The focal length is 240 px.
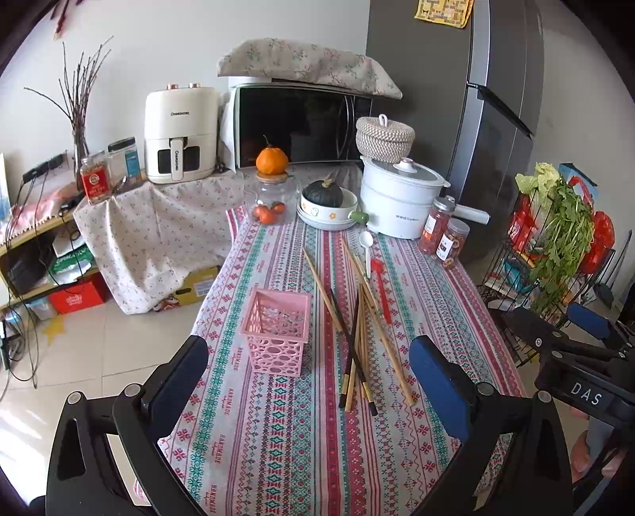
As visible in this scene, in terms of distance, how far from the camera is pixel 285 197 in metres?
0.64

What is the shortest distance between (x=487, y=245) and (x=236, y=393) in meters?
1.46

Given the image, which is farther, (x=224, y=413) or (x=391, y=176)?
(x=391, y=176)

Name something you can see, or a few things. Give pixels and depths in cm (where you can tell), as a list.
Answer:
- pink perforated plastic holder basket (275, 329)
- white plastic spoon (366, 247): 57.2 cm
- red plastic spoon (381, 284): 49.5 cm

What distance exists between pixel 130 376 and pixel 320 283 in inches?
25.66

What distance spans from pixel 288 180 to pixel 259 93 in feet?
0.88

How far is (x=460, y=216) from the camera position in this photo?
0.63m

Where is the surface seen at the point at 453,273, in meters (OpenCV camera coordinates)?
(0.365, 0.014, 0.545)

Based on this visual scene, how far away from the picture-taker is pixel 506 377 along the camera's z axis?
0.30 metres

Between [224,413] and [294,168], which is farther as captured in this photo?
[294,168]

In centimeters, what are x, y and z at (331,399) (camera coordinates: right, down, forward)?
(2.9, 18.0, 29.8)

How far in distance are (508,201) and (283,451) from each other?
1505 millimetres

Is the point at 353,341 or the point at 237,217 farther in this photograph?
the point at 237,217

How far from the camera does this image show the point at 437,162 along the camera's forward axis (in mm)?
727

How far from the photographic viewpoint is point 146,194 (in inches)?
22.73

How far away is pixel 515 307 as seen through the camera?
0.48 meters

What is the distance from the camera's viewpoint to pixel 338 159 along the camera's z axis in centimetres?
78.5

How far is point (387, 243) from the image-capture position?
24.47 inches
